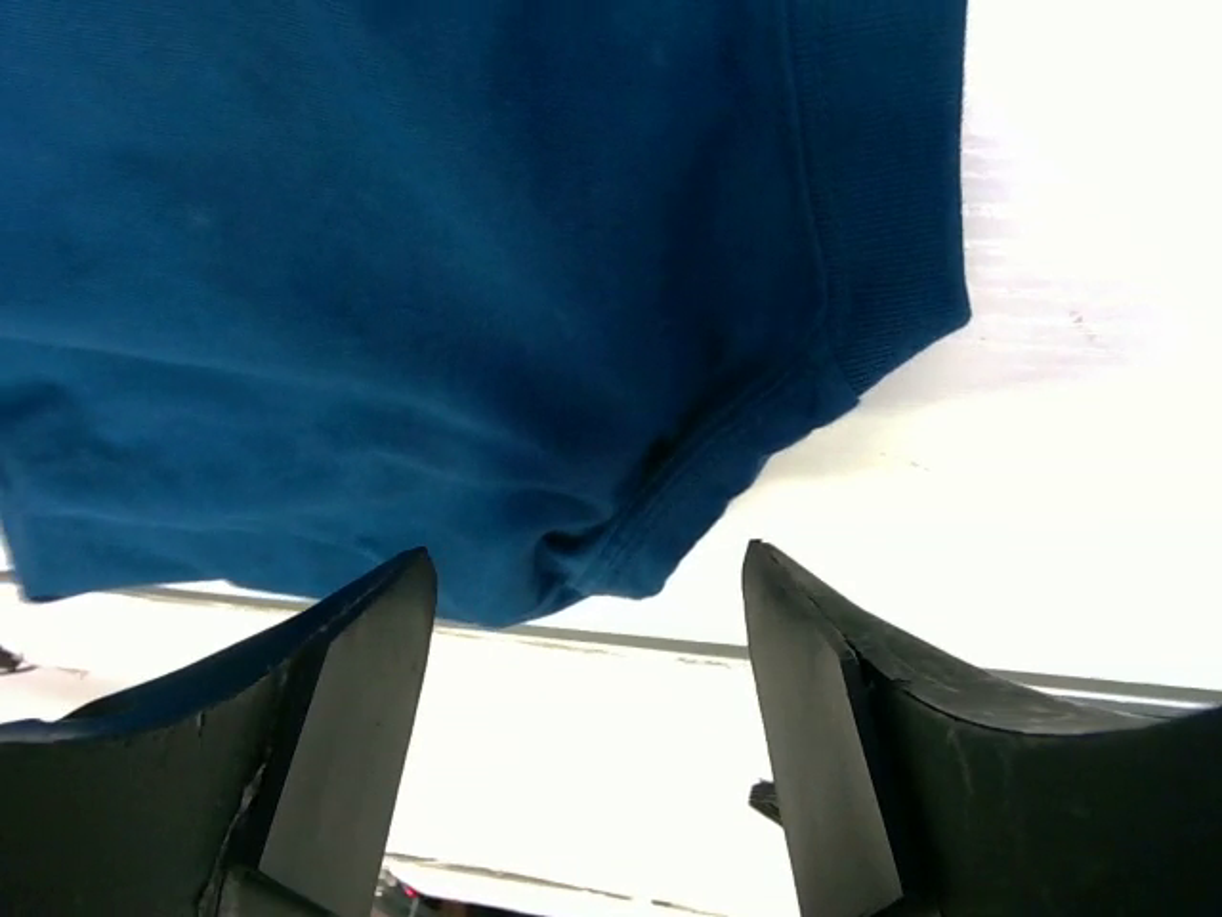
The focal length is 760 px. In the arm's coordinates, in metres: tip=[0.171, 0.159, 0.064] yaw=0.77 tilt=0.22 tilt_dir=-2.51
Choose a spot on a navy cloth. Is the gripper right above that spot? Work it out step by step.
Navy cloth: pixel (485, 281)
Where the gripper would land: (610, 483)
Error right in the picture ≈ -0.025 m
Error up in the picture ≈ 0.042 m
Picture right, in the arm's axes = (cos(yaw), sin(yaw)) = (cos(0.77), sin(0.77)) = (0.718, 0.696)
Picture up, in the arm's axes = (-sin(yaw), cos(yaw)) = (-0.696, 0.718)
Move = error right × picture right + error up × picture up = -0.025 × (0.718, 0.696) + 0.042 × (-0.696, 0.718) = (-0.047, 0.013) m
Goal = tip + move = (0.171, 0.159) + (-0.047, 0.013) = (0.124, 0.172) m
Length of the move = √((-0.047)² + 0.013²) = 0.049 m
Lined up (within 0.02 m)? 0.049 ≥ 0.02, so no
